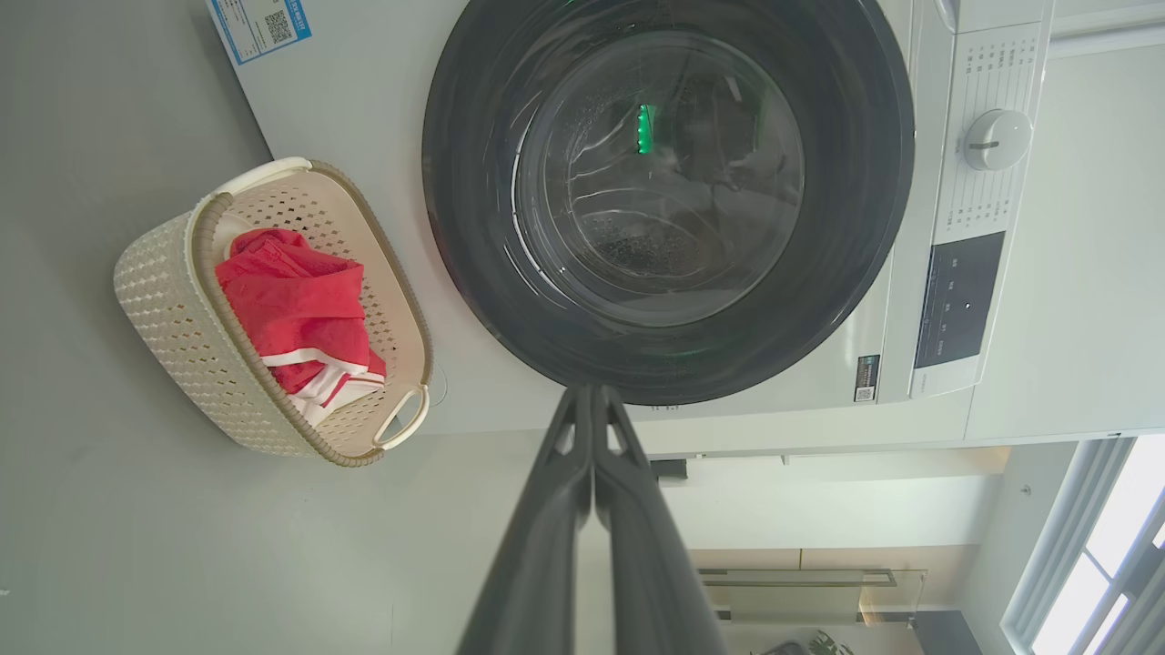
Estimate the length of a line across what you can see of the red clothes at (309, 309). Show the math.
Real size: about 20.5 cm
Opposite edges: (264, 229), (360, 398)
Apparent size = sqrt((360 - 264)^2 + (398 - 229)^2) = 194 px
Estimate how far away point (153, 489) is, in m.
0.398
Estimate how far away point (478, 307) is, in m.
0.527
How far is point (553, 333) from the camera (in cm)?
53.3
